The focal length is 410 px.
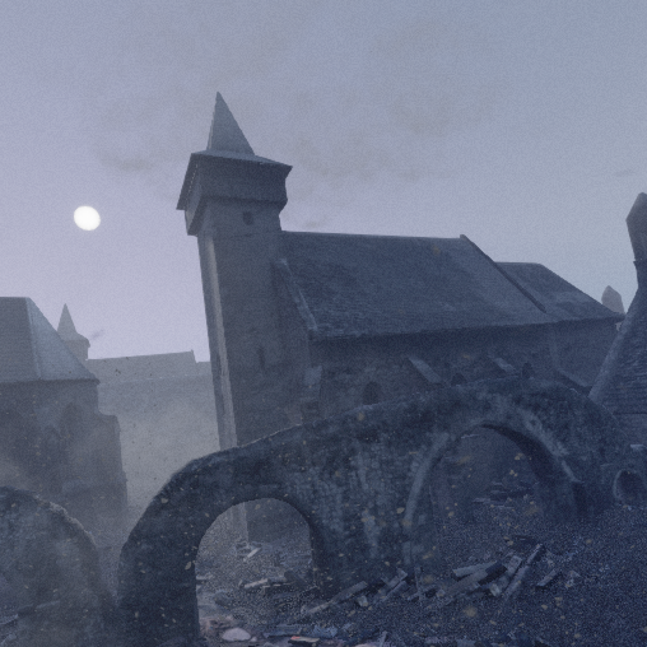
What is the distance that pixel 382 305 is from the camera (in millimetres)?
17539

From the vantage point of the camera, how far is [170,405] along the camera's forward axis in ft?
118

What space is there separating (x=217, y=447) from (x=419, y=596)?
2775 cm

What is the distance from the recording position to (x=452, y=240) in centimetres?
2497

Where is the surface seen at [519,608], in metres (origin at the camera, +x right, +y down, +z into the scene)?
(3.98, 5.81, 8.07)

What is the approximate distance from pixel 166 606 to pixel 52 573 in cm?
263

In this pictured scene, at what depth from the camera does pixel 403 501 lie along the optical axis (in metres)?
10.4

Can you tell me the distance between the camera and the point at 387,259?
20939mm

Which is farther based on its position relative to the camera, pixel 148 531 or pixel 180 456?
pixel 180 456

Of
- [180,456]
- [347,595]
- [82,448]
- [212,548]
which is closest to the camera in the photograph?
[347,595]

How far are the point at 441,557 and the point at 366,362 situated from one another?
279 inches

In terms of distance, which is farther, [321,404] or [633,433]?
[633,433]

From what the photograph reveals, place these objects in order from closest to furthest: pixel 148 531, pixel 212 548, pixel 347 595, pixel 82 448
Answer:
1. pixel 148 531
2. pixel 347 595
3. pixel 212 548
4. pixel 82 448

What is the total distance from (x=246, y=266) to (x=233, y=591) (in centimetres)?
1165

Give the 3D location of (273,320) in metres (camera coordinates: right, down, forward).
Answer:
(-2.11, -0.11, 16.99)

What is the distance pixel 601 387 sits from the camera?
18441 mm

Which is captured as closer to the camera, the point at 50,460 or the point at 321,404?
the point at 321,404

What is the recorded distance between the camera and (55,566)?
27.3 ft

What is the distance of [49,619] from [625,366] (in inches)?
883

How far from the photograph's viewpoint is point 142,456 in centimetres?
3120

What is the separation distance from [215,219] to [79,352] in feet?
126

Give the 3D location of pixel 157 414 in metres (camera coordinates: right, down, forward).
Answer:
(-14.58, 8.01, 34.81)

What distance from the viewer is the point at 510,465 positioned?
56.8ft
